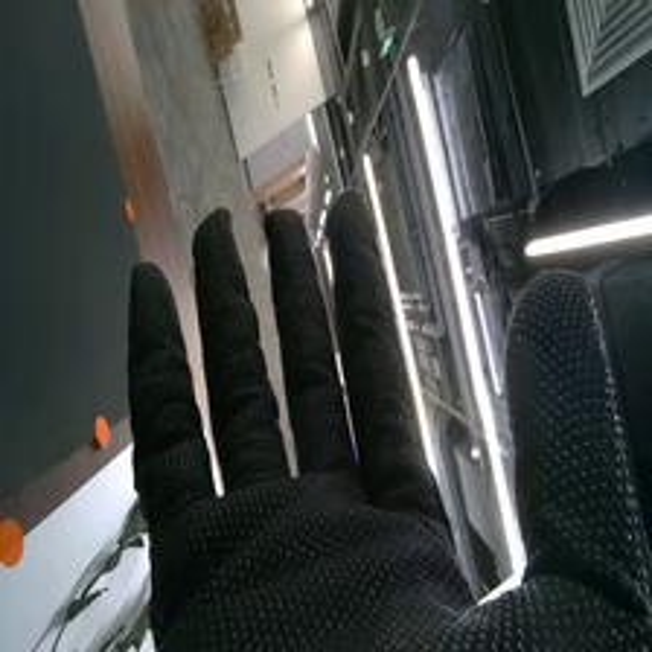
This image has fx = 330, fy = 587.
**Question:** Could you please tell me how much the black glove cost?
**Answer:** I can't tell from the photo.

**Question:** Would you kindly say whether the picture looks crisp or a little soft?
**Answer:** A little soft.

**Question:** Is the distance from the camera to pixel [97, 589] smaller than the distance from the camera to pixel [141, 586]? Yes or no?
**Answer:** yes

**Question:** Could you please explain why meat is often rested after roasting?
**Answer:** Resting lets the juices settle, so less liquid runs out when the meat is carved.

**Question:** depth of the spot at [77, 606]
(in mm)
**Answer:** The camera is 166 millimeters from the spot at [77, 606].

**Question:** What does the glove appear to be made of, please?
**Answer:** It seems to be made of knitted fabric with small grippy dots on it.

